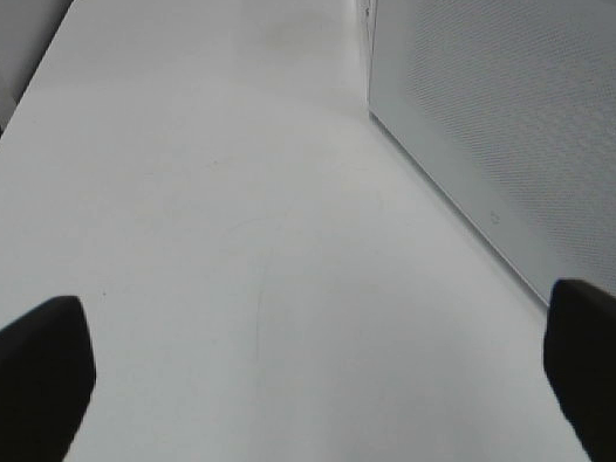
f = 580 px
what's the real distance the surface at x=401, y=104 to the surface at x=613, y=204
Use mm. Digits only. -> 217
Find the distance between the surface at x=613, y=204 and the camera. Use mm. Digits only. -> 318
How big is the depth gap between the surface at x=401, y=104 and the surface at x=576, y=372? Use mm. Digits only. -> 382
For this image, determine the depth of the surface at x=415, y=342. Use mm. Digits only. -> 398
Estimate the true distance between the surface at x=38, y=188 and the surface at x=371, y=367. Use mm. Digits only. -> 323
Is the surface at x=38, y=188 in excess of 400mm from the lens? Return a boolean. -> True
Camera distance of the surface at x=43, y=38? Use mm. Digits only. -> 659
How far would I have to move to get from the surface at x=576, y=372 to the surface at x=415, y=342 in a straight line? Use mm. Digits only. -> 292
